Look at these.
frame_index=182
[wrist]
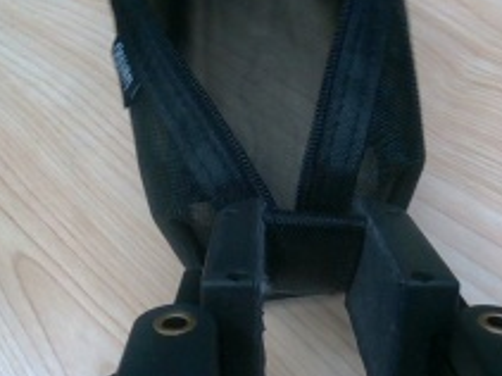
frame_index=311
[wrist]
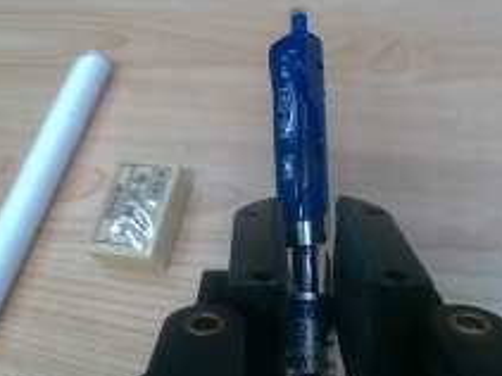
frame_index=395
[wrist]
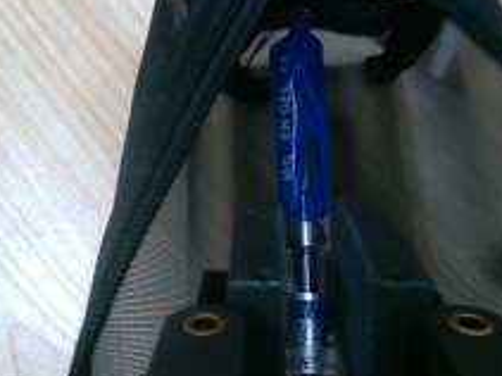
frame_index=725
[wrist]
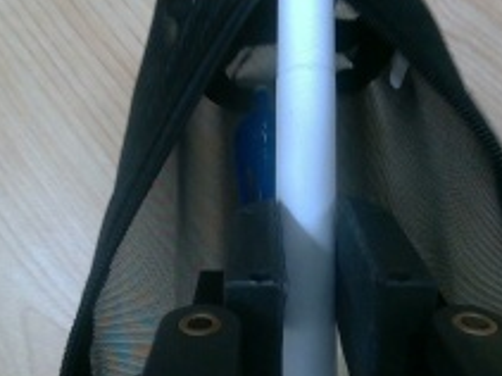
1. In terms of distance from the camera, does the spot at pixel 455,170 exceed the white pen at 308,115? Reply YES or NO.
YES.
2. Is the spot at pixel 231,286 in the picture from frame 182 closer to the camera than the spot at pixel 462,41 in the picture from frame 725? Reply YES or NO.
YES.
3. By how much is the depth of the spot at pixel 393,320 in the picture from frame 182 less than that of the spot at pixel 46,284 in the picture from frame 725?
101 mm.
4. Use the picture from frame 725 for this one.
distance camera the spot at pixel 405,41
~99 mm.
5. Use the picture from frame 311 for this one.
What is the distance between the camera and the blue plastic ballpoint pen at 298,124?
~111 mm.
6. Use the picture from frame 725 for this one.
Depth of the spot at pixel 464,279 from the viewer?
~162 mm.
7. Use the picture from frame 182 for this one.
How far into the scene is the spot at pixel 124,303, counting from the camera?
~173 mm.
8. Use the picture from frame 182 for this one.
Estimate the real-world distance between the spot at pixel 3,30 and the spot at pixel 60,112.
~81 mm.
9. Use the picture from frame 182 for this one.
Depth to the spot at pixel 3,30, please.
~278 mm.
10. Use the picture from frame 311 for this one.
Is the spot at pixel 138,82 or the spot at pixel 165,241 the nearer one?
The spot at pixel 165,241.
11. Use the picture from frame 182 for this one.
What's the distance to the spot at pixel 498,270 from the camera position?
~163 mm.
